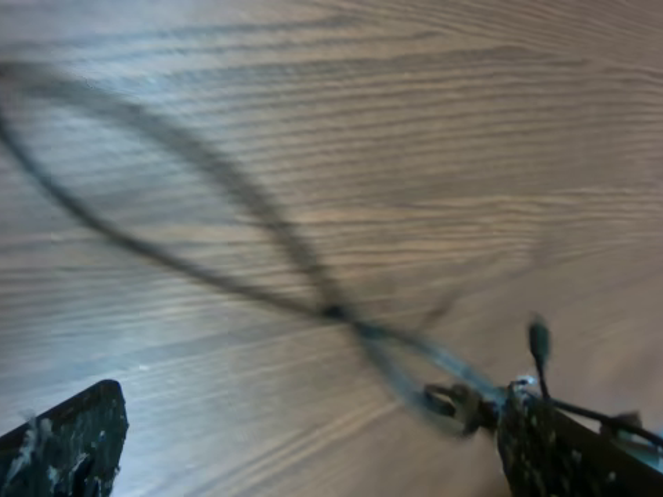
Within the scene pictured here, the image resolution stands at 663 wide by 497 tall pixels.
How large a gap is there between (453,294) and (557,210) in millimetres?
151

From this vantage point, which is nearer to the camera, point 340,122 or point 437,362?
point 340,122

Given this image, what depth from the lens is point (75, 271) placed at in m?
0.22

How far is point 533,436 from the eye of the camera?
8.2 centimetres

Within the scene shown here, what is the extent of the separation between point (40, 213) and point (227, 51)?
0.13 meters

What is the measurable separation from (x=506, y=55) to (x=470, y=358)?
0.866 feet

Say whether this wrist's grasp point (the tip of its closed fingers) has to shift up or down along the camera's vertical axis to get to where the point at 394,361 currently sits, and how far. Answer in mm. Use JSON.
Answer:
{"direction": "down", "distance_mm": 58}

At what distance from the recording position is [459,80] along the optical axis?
337 mm

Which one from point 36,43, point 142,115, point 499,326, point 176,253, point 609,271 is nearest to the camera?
point 36,43

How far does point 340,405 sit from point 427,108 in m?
0.23

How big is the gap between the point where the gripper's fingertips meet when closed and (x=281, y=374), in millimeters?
223

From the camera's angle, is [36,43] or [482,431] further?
[482,431]

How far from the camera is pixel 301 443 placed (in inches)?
13.17

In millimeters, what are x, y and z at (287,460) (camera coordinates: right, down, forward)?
(-32, 157, 331)

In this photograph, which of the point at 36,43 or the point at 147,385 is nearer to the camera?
the point at 36,43

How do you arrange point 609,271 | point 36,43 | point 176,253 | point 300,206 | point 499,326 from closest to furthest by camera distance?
point 36,43 → point 176,253 → point 300,206 → point 499,326 → point 609,271

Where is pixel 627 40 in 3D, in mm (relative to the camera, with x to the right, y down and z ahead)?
(291, -204, 446)

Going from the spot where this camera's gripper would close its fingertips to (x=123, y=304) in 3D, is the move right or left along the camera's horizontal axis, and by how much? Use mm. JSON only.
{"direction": "left", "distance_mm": 109}

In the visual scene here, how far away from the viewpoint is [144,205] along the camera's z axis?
0.770 feet

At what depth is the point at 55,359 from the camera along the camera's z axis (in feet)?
0.75

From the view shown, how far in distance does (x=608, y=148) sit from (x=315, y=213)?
1.171 ft

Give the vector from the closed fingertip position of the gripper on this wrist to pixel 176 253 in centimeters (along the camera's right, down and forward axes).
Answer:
(-8.4, -3.1, 15.5)

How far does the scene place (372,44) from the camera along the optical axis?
28.9cm

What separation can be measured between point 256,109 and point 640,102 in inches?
17.49

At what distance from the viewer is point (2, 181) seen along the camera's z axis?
7.81 inches

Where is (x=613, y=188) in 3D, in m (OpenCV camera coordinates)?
(0.308, -0.066, 0.496)

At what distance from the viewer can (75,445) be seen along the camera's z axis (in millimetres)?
75
